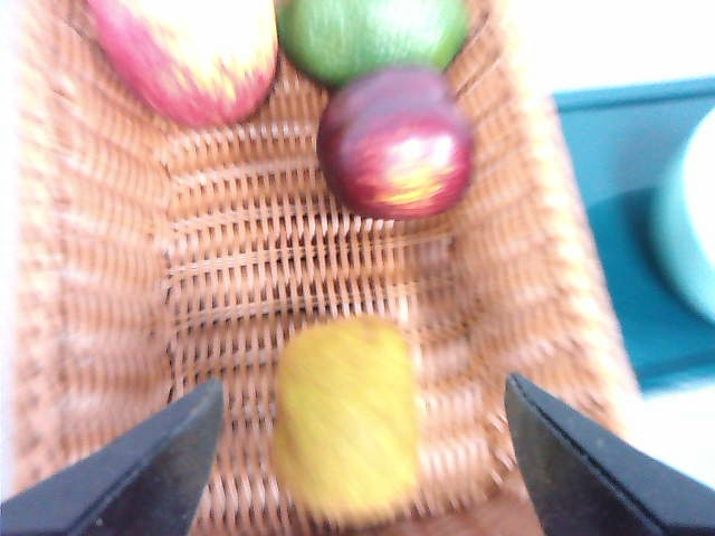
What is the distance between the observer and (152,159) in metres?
0.227

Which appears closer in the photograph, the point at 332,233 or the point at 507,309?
the point at 507,309

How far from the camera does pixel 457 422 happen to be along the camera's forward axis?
0.219 metres

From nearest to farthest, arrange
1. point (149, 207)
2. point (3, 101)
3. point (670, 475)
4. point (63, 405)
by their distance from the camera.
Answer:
point (670, 475), point (63, 405), point (149, 207), point (3, 101)

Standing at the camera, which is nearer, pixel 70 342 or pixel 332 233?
pixel 70 342

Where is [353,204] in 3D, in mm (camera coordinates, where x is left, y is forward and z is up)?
(5, 209, 26)

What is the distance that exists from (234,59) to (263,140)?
0.052 m

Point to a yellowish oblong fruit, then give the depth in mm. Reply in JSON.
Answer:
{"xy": [345, 418], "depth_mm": 166}

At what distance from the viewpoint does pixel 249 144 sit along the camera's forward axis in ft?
0.791

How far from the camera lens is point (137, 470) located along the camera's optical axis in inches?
3.34

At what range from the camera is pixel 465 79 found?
8.97 inches

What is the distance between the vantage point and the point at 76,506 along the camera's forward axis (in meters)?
0.073

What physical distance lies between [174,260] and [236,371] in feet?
0.181

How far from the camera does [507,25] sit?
20.8cm

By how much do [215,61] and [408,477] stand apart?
16.4 cm

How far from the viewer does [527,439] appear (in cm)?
10.7

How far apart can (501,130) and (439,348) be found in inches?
3.85

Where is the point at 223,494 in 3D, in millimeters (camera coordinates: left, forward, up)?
(56, 201, -89)
